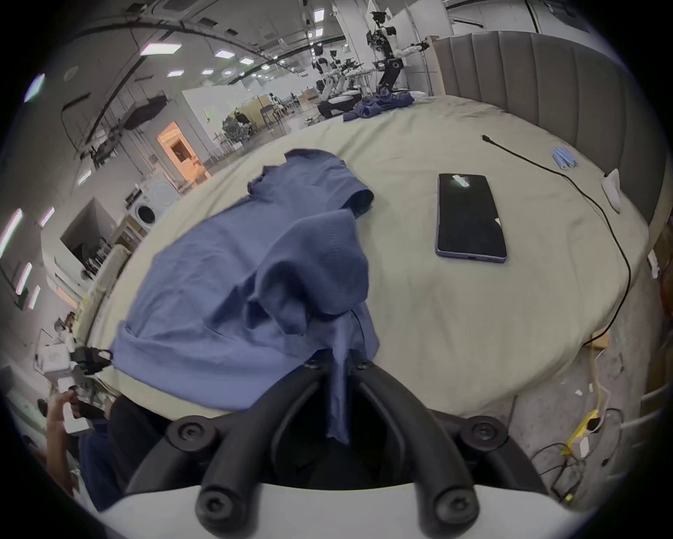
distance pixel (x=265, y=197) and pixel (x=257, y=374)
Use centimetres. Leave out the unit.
31.9
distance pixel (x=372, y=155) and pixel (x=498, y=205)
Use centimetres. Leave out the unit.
25.4
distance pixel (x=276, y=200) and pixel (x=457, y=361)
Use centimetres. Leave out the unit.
34.1
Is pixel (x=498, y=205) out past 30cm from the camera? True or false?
false
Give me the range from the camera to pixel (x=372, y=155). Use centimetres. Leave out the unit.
34.5
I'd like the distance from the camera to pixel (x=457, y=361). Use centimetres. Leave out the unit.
11.3
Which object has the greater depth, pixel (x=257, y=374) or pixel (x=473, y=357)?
pixel (x=257, y=374)
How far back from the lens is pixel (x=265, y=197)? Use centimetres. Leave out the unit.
35.1
